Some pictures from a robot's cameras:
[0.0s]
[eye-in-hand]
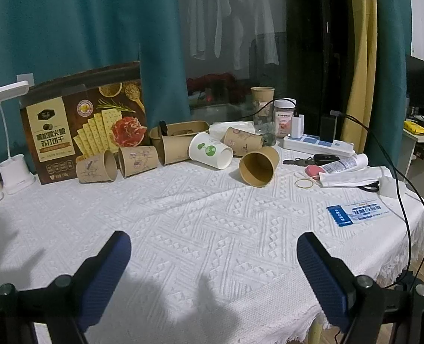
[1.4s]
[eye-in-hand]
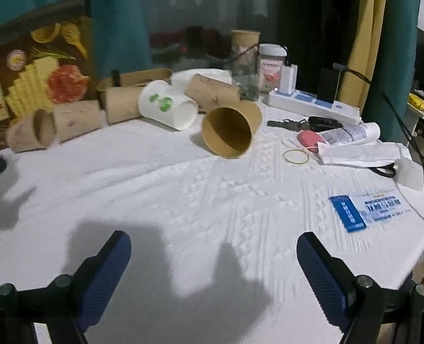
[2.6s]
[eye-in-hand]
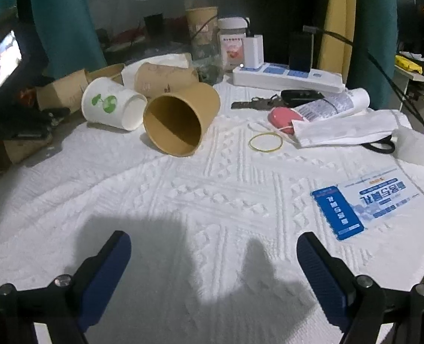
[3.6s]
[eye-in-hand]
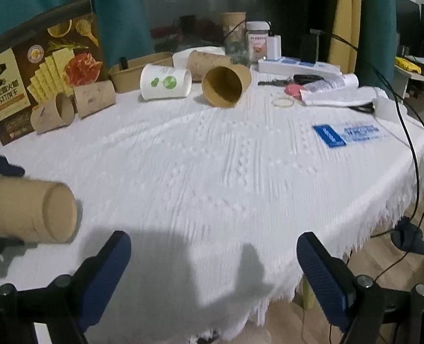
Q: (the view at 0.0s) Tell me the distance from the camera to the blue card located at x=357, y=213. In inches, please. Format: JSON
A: {"result_in": 13.4}
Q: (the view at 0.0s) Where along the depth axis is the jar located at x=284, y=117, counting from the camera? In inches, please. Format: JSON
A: {"result_in": 25.0}
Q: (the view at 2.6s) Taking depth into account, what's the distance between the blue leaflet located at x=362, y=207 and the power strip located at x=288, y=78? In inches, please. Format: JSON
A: {"result_in": 9.6}
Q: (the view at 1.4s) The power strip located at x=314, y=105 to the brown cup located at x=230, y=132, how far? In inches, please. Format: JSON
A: {"result_in": 7.7}
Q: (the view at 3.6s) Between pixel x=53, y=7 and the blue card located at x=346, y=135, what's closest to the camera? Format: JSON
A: {"result": "blue card located at x=346, y=135"}
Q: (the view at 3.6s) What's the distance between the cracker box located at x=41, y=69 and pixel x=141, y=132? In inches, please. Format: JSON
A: {"result_in": 12.4}
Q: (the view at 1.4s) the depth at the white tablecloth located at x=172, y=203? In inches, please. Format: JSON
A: {"result_in": 9.7}
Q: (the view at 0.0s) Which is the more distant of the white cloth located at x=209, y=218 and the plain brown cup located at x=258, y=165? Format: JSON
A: {"result": "plain brown cup"}
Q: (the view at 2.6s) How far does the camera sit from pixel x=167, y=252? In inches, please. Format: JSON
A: {"result_in": 6.5}
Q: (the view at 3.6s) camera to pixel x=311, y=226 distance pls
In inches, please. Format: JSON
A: {"result_in": 7.2}
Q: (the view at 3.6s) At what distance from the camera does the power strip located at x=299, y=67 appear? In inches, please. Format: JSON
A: {"result_in": 17.4}
